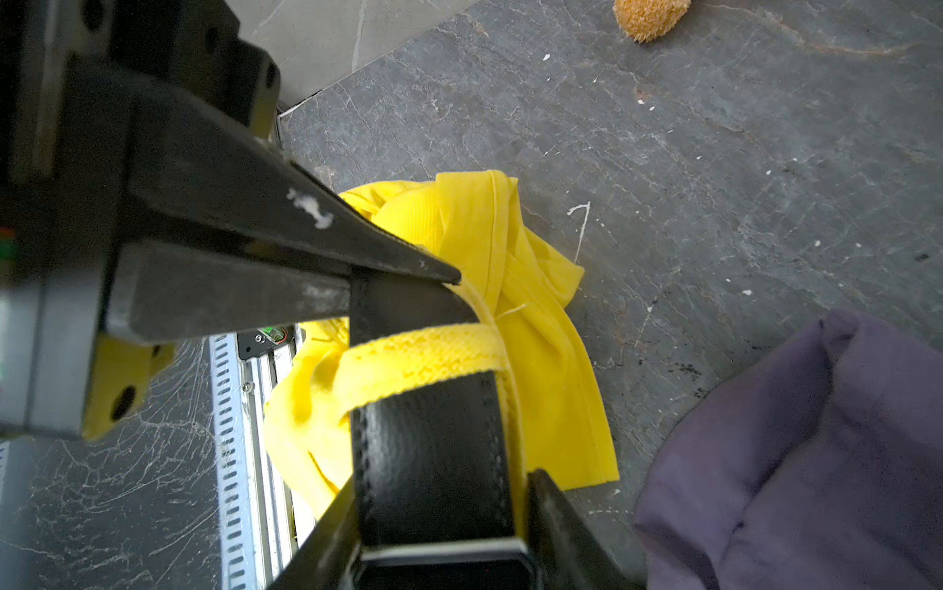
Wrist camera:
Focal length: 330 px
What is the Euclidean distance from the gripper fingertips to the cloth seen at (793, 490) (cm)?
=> 27.5
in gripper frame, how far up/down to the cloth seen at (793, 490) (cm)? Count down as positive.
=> 12.3
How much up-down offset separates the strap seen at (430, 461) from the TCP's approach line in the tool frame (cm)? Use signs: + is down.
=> -2.2
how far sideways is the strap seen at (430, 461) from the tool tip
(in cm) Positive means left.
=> 0.6
